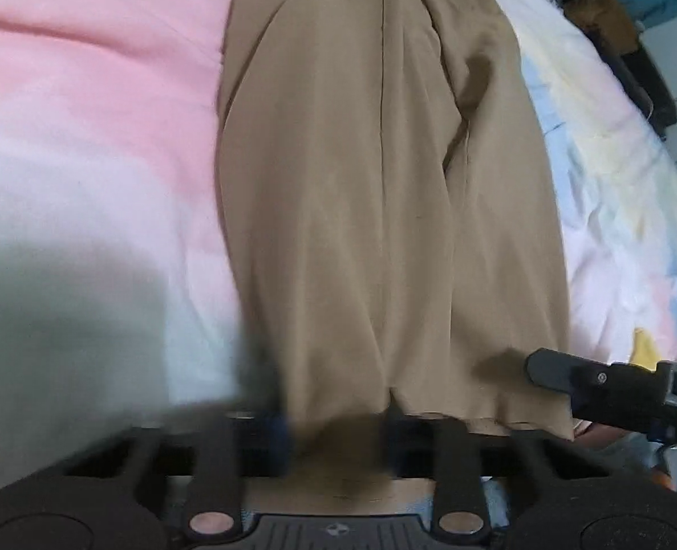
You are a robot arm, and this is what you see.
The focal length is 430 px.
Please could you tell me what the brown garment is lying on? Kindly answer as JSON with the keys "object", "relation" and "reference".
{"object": "brown garment", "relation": "on", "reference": "pastel multicoloured sheet"}
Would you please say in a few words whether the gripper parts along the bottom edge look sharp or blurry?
Mostly blurry
If you stretched a string from pixel (641, 382) straight to pixel (108, 198), how long would it be?
approx. 25.4 cm
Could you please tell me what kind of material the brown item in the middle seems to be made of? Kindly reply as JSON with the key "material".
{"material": "fabric"}
Estimate the distance that separates the bed @ (48, 101) and pixel (484, 147).
approx. 22.1 cm
